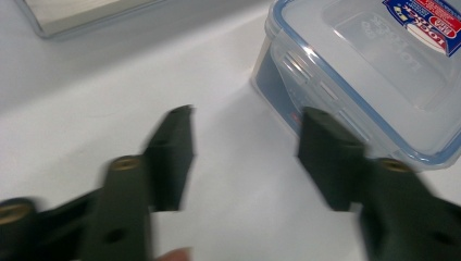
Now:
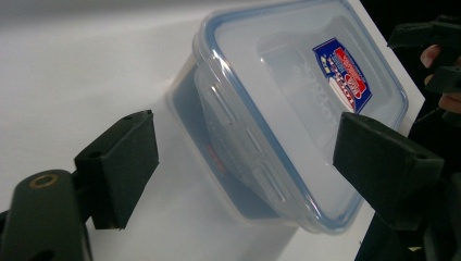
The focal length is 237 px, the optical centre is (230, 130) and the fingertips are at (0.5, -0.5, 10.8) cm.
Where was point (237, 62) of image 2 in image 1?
[305, 31]
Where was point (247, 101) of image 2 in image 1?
[317, 59]
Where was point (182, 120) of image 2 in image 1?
[266, 98]
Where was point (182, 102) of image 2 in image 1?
[264, 83]
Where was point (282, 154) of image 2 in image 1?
[360, 100]
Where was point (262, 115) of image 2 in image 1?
[333, 69]
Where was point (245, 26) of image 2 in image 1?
[307, 1]
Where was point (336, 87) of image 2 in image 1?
[417, 32]
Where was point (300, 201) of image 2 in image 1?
[388, 141]
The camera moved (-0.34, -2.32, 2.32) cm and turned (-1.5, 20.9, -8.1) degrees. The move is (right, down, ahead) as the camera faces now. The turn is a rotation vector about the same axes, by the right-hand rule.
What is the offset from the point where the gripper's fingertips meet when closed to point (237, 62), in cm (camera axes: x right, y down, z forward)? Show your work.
In image 1: (305, 31)
Lens distortion: small
Corrected for the turn = (305, 31) rotated by (1.5, -20.9, 8.1) degrees = (230, 34)
Shift in y = 34 - 62 = -28 px
Pixels from centre = 34 - 130 = -96 px
Depth = (focal length * move down - pixels from centre * move ahead) / shift = (237 * (-2.32) - (-96) * 2.32) / (-28) = (-549.84 - (-222.72)) / (-28) = -327.12 / (-28) = 11.7 cm
Right of the camera = (x - centre x) * depth / focal length = (237 - 230) * 11.7 / 237 = 0.3 cm
Down from the camera = (y - centre y) * depth / focal length = (62 - 130) * 11.7 / 237 = -3.4 cm
Offset = (right, down, depth) - fingertips = (0.3, -3.4, 11.7) - (0.5, -0.5, 10.8) = (-0.2, -2.9, 0.9) cm
Is that point where the fingertips would close? no
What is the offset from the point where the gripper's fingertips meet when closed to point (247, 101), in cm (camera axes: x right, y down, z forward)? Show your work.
In image 1: (317, 59)
Lens distortion: small
Corrected for the turn = (317, 59) rotated by (1.5, -20.9, 8.1) degrees = (236, 64)
Shift in y = 64 - 101 = -37 px
Pixels from centre = 64 - 130 = -66 px
Depth = (focal length * move down - pixels from centre * move ahead) / shift = (237 * (-2.32) - (-66) * 2.32) / (-37) = (-549.84 - (-153.12)) / (-37) = -396.72 / (-37) = 10.7 cm
Right of the camera = (x - centre x) * depth / focal length = (247 - 230) * 10.7 / 237 = 0.8 cm
Down from the camera = (y - centre y) * depth / focal length = (101 - 130) * 10.7 / 237 = -1.3 cm
Offset = (right, down, depth) - fingertips = (0.8, -1.3, 10.7) - (0.5, -0.5, 10.8) = (0.3, -0.8, -0.1) cm
Is that point where the fingertips would close? yes
